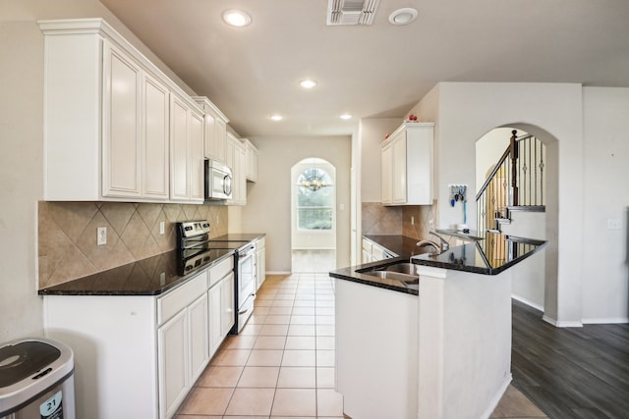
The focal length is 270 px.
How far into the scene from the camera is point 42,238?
1.43 m

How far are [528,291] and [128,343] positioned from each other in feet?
14.4

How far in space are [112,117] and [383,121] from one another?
3676 mm

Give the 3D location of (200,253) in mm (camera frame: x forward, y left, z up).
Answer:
(2645, 1094, -426)

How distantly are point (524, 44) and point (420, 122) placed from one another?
1226 mm

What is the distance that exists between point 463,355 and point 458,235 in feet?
4.81

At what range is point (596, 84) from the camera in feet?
10.0

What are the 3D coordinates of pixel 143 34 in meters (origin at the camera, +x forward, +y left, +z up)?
(2.13, 1.32, 1.36)

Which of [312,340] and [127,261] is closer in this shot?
[127,261]

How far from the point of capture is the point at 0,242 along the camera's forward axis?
126cm

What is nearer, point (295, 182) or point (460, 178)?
point (460, 178)

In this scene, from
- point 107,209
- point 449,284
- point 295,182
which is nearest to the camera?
point 449,284

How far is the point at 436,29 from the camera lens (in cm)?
208

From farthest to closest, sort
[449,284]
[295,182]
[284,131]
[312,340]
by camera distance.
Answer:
[295,182], [284,131], [312,340], [449,284]

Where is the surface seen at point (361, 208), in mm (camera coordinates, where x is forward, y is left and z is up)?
(4348, -739, 16)

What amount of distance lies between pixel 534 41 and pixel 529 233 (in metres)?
2.36

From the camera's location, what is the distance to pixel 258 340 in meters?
2.77

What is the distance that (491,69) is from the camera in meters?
2.71

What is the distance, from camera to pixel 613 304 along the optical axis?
10.2 ft

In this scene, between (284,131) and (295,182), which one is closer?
(284,131)

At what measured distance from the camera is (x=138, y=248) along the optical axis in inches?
85.9

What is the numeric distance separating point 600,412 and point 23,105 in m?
3.78

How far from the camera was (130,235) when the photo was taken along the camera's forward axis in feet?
6.87
